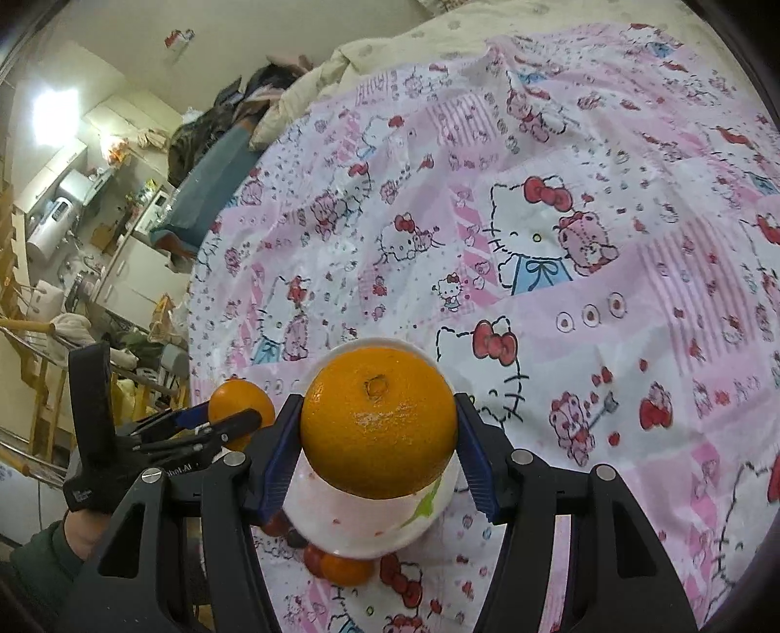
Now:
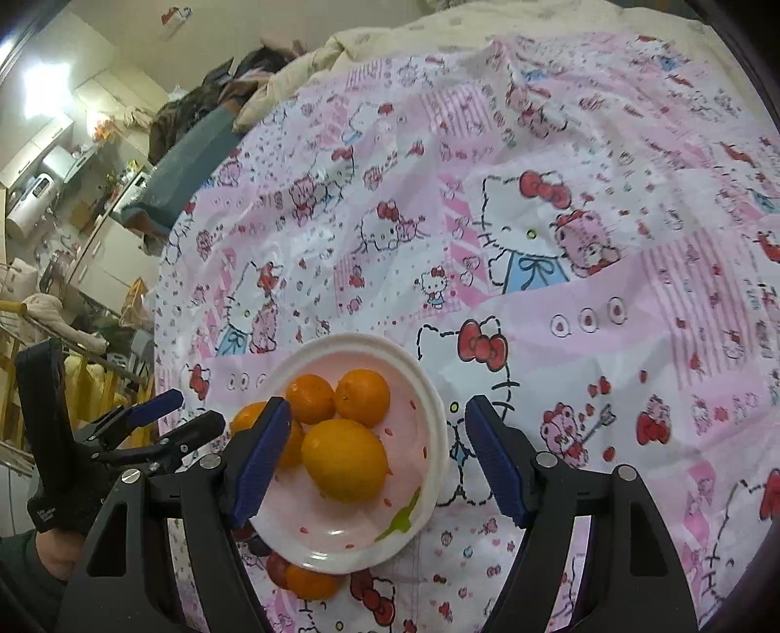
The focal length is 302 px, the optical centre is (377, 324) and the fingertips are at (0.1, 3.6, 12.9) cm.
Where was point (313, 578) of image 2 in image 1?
[344, 566]
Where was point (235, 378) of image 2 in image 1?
[269, 384]
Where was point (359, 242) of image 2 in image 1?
[379, 254]
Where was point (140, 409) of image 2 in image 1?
[186, 413]
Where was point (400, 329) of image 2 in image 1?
[420, 332]
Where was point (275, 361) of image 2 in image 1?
[307, 367]
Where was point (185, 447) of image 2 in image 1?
[225, 436]
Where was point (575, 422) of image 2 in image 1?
[581, 409]
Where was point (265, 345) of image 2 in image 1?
[297, 353]
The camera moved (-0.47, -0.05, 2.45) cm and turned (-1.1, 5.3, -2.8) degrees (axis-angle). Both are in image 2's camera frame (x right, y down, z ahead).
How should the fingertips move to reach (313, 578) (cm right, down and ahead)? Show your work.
Same point in image 1: (344, 566)
Lens distortion: too large to triangulate
Depth by eye ≈ 16.0 cm
Right of the camera ≈ -4.8 cm
Down from the camera ≈ 19.0 cm
Offset = (right, down, depth) − fingertips = (-4.8, 19.0, 16.0) − (0.1, 3.6, 12.9) = (-4.9, 15.4, 3.1) cm
Between the fingers? no
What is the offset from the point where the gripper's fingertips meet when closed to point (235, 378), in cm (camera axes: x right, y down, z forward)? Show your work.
Same point in image 1: (269, 384)
Lens distortion: small
With the camera's turn undone = (269, 384) rotated by (1.1, -5.3, 2.8) degrees = (234, 374)
Shift in y = 374 − 378 = -4 px, too small to triangulate
Depth by eye ≈ 30.6 cm
Right of the camera ≈ -15.9 cm
Down from the camera ≈ 6.1 cm
Offset = (right, down, depth) − fingertips = (-15.9, 6.1, 30.6) − (0.1, 3.6, 12.9) = (-16.0, 2.5, 17.7) cm
Between the fingers? no
